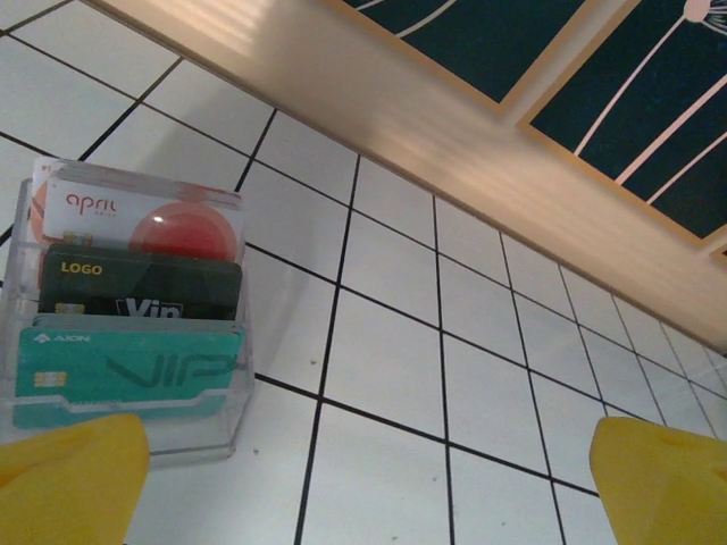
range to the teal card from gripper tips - 5.9 inches
